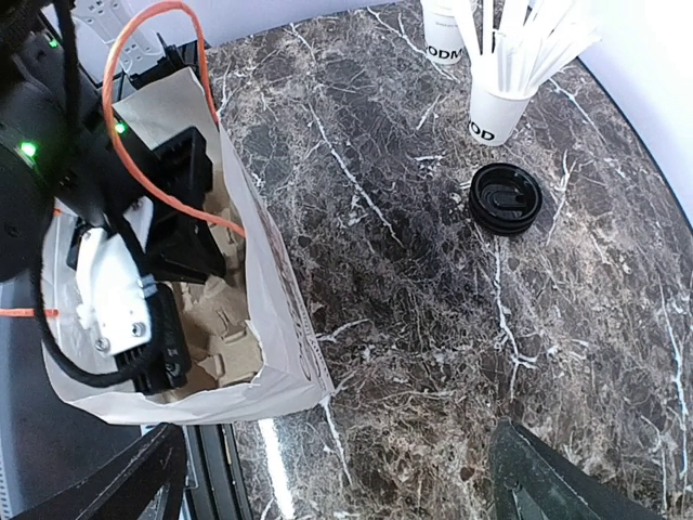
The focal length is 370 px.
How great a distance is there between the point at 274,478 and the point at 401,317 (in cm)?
23.0

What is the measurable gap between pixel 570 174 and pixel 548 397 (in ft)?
1.00

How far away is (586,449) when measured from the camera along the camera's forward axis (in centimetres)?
32.0

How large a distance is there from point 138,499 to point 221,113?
599 millimetres

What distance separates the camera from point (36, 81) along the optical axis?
0.10 meters

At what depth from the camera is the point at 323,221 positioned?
1.521 ft

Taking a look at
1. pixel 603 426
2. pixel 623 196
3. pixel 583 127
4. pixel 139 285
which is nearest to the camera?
pixel 139 285

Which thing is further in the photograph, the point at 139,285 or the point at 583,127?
the point at 583,127

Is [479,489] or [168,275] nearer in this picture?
[168,275]

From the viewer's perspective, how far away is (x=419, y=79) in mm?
540

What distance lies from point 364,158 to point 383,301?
201mm

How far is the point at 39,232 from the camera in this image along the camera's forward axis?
0.09 m

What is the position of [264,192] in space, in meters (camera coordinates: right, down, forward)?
(-0.097, -0.093, 0.492)

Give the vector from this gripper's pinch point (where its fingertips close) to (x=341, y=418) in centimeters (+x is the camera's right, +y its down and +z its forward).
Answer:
(0.6, 11.8, 28.1)

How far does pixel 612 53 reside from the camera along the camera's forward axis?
0.47 meters

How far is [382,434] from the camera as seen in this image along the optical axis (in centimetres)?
36.3

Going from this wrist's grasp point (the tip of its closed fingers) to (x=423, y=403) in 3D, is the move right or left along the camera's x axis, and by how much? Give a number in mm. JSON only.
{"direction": "right", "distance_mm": 93}

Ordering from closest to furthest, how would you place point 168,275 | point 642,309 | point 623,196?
point 168,275 → point 642,309 → point 623,196

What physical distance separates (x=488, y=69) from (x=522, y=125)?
0.15 m

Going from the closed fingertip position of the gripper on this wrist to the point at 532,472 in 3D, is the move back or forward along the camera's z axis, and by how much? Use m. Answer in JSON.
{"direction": "back", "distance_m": 0.024}

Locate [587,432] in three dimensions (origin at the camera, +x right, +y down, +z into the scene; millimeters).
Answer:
(289, 198, 327)

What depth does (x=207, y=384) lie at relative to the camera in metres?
0.26

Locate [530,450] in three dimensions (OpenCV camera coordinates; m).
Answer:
(0.046, 0.045, 0.073)

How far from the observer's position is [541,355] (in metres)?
0.37

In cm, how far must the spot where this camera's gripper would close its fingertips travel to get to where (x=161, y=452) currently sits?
4.7

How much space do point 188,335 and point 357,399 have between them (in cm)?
19.7

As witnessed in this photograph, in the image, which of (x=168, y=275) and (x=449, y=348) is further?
(x=449, y=348)
